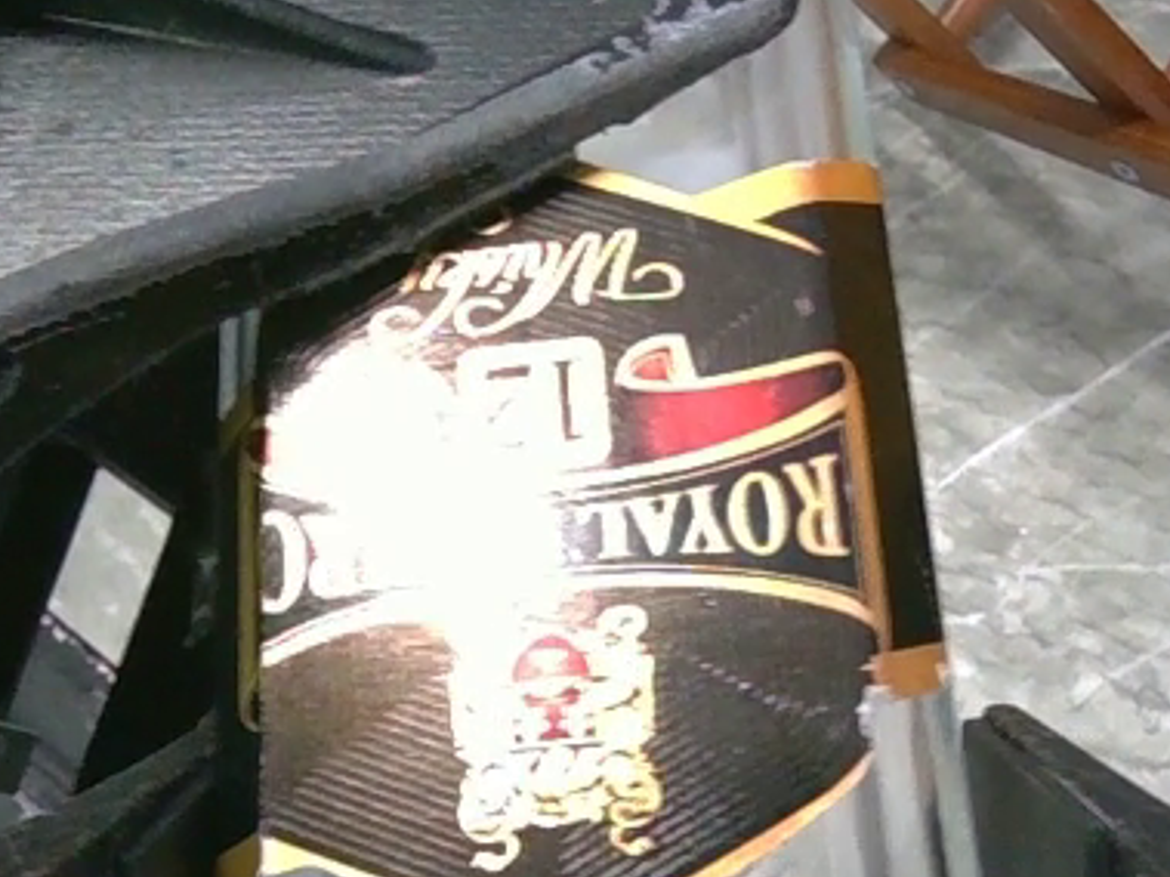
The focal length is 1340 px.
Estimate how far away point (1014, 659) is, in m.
0.398
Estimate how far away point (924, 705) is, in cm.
11.1
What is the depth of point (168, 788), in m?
0.110
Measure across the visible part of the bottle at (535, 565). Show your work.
Actual size ≈ 5.7 cm
Edge pixels: (260, 565), (930, 565)
Apparent size = 930 − 260 = 670 px
